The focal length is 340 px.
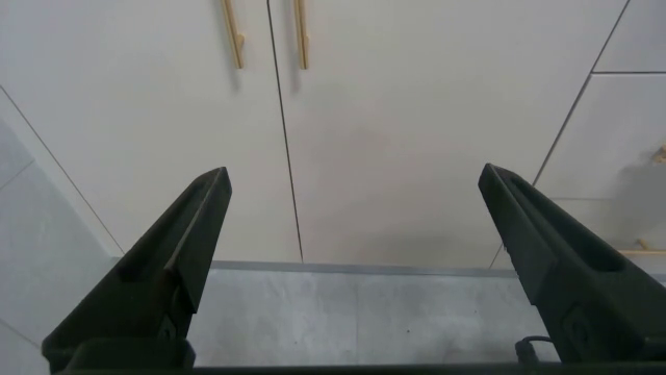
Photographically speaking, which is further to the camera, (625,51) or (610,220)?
(610,220)

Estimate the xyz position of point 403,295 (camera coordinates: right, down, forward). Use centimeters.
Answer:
(14.4, 21.3, 69.5)

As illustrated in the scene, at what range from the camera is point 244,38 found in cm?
36.7

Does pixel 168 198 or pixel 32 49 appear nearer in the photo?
pixel 32 49

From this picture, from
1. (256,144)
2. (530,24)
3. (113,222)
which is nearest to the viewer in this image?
(530,24)

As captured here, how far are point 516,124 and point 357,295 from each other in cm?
44.1

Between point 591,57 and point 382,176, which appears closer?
point 591,57

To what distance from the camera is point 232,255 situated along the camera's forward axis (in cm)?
62.9

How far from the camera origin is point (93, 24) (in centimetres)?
36.6

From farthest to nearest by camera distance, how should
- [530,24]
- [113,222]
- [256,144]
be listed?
1. [113,222]
2. [256,144]
3. [530,24]

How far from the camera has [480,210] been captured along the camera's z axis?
532mm

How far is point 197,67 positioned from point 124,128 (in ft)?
0.501

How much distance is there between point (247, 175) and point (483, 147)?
1.090 ft

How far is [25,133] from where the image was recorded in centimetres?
46.9

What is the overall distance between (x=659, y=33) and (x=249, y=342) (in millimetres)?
734

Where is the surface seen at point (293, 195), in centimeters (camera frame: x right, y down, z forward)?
(-6.0, 0.6, 52.2)

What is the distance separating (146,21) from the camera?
36.0 cm

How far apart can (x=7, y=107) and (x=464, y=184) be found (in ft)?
2.077

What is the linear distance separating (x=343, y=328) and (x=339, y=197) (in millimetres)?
289

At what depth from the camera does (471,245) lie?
0.588 meters

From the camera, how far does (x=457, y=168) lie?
47.5 cm

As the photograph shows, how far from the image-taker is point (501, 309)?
2.224 ft

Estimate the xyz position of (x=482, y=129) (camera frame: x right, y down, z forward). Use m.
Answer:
(0.192, -0.080, 0.433)
